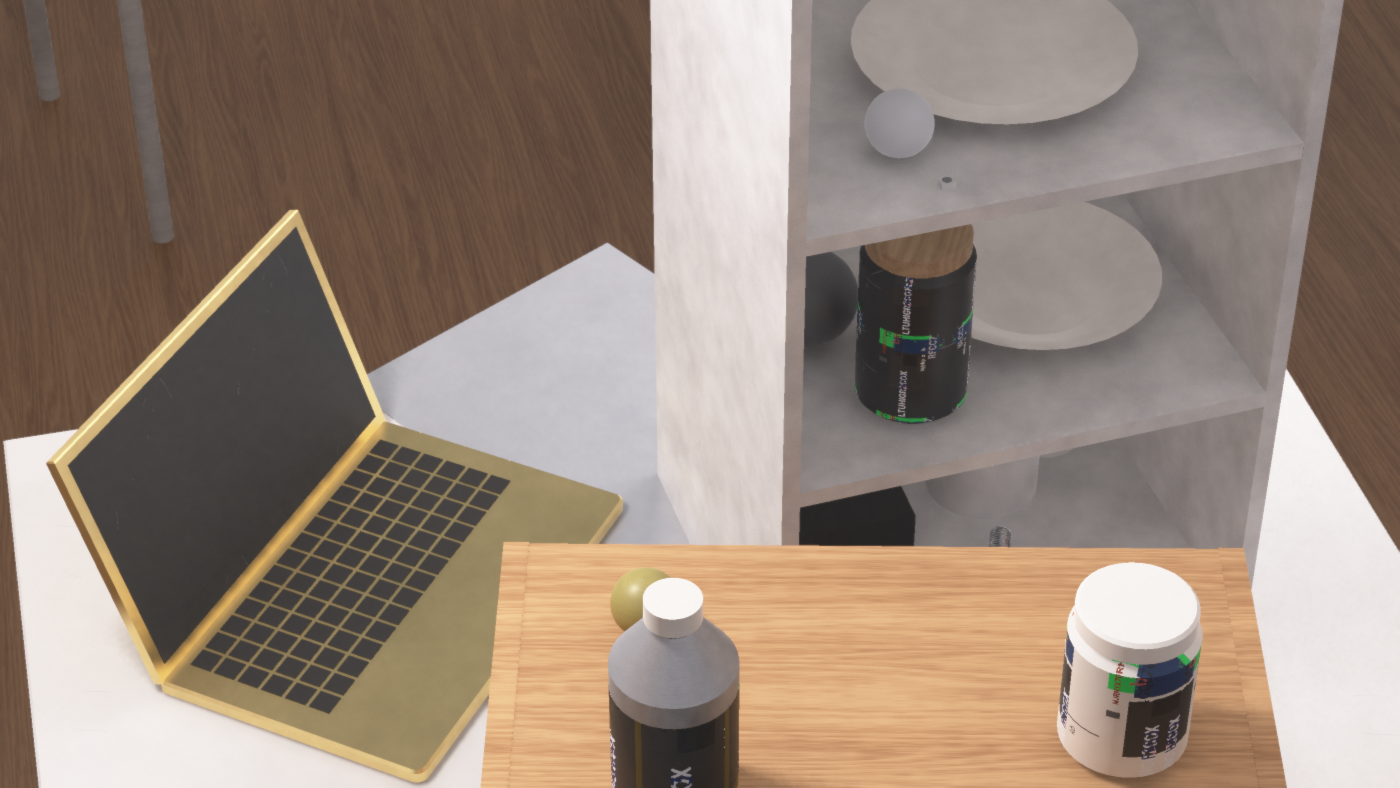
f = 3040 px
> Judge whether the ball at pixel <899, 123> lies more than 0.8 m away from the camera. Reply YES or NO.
YES
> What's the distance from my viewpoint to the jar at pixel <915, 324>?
1.93 m
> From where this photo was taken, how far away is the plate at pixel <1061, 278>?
2.10 m
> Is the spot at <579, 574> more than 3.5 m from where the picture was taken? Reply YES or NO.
NO
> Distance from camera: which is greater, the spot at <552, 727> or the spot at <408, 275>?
The spot at <408, 275>
